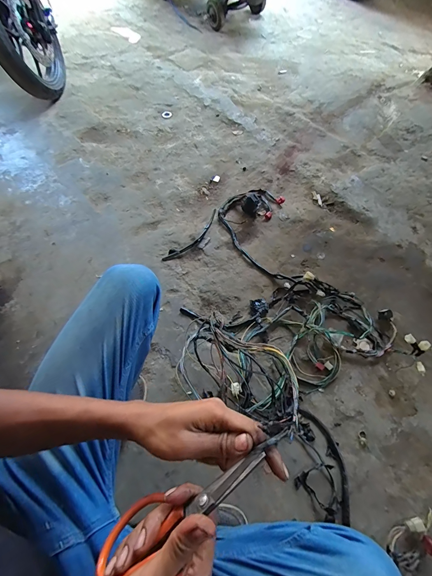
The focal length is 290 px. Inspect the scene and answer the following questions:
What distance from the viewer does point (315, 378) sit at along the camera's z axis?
2.539 ft

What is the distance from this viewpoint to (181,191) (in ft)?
3.664

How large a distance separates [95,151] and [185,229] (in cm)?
56.7

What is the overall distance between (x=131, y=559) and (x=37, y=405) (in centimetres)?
20.6

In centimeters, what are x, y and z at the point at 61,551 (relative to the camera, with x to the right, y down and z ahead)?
(-19.6, 33.5, 38.9)

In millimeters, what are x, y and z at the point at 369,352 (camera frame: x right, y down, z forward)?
(425, 177, 787)

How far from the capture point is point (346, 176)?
1.128m

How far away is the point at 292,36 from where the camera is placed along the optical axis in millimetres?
1682

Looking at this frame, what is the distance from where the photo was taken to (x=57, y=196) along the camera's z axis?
1.083 metres

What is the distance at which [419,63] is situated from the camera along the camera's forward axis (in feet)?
5.017

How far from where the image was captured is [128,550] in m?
0.268

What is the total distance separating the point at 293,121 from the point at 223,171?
49.0 centimetres

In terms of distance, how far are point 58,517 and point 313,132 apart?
1.499 meters

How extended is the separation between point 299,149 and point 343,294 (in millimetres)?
708

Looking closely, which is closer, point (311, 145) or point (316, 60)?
point (311, 145)

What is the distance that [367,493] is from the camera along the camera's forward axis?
0.653 m

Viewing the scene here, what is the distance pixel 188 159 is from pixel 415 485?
4.178ft

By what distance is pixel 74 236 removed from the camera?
3.238 feet

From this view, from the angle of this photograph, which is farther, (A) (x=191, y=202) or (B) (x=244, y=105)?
(B) (x=244, y=105)

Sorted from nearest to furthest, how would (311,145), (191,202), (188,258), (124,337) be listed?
(124,337), (188,258), (191,202), (311,145)

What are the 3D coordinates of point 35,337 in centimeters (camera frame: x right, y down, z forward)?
(-50.4, 13.8, 84.2)

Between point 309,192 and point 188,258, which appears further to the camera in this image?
point 309,192

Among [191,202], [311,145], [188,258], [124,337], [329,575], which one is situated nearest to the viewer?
[329,575]
